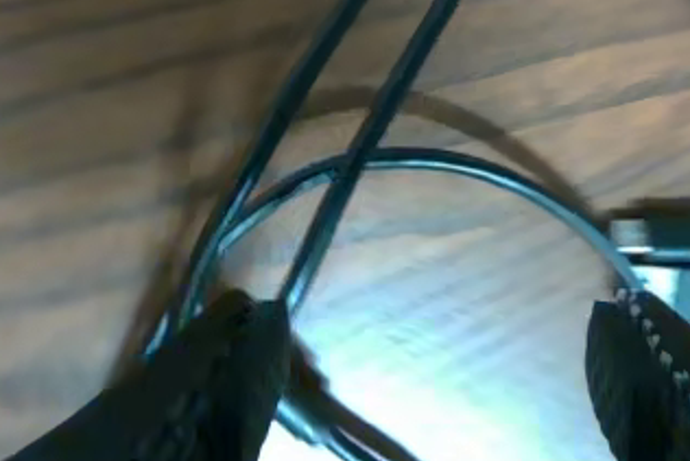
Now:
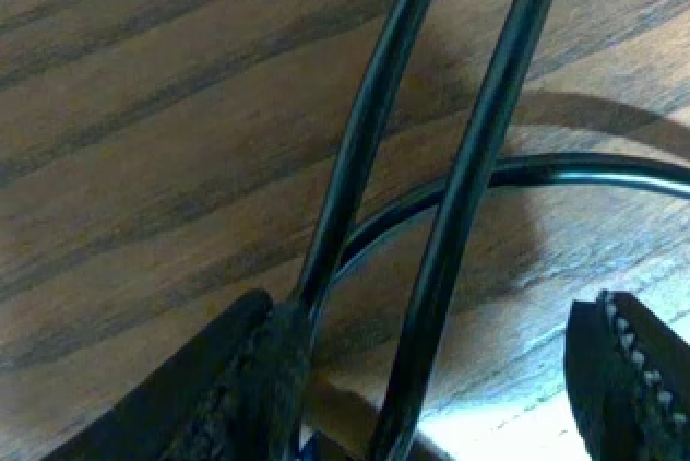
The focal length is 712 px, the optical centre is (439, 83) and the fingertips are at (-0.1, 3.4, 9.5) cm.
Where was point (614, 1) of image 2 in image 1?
[480, 51]
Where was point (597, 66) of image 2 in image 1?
[462, 92]
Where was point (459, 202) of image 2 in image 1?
[345, 181]
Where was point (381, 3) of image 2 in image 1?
[311, 29]
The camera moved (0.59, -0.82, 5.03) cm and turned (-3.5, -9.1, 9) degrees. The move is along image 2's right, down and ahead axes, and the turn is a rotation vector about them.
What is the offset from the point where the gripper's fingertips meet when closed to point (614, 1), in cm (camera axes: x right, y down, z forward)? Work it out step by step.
In image 1: (480, 51)
Lens distortion: small
Corrected for the turn = (480, 51) rotated by (3.5, 9.1, -9) degrees = (586, -9)
Parallax in x = 586 − 614 = -28 px
Pixels from centre = 586 − 439 = 147 px
Depth = (focal length × move right − pixels from centre × move ahead) / parallax = (712 × 0.59 − 147 × 5.03) / (-28) = (420.08 − 739.41) / (-28) = -319.33 / (-28) = 11.4 cm
Right of the camera = (x − centre x) × depth / focal length = (614 − 439) × 11.4 / 712 = 2.8 cm
Down from the camera = (y − centre y) × depth / focal length = (1 − 83) × 11.4 / 712 = -1.3 cm
Offset = (right, down, depth) − fingertips = (2.8, -1.3, 11.4) − (-0.1, 3.4, 9.5) = (2.9, -4.7, 1.9) cm
Between the fingers? no
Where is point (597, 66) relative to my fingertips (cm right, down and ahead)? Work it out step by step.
In image 1: (462, 92)
Lens distortion: small
Corrected for the turn = (462, 92) rotated by (3.5, 9.1, -9) degrees = (574, 36)
Parallax in y = 36 − 66 = -30 px
Pixels from centre = 36 − 83 = -47 px
Depth = (focal length × move down − pixels from centre × move ahead) / parallax = (712 × (-0.82) − (-47) × 5.03) / (-30) = (-583.84 − (-236.41)) / (-30) = -347.43 / (-30) = 11.6 cm
Right of the camera = (x − centre x) × depth / focal length = (597 − 439) × 11.6 / 712 = 2.6 cm
Down from the camera = (y − centre y) × depth / focal length = (66 − 83) × 11.6 / 712 = -0.3 cm
Offset = (right, down, depth) − fingertips = (2.6, -0.3, 11.6) − (-0.1, 3.4, 9.5) = (2.7, -3.7, 2.1) cm
Between the fingers? no
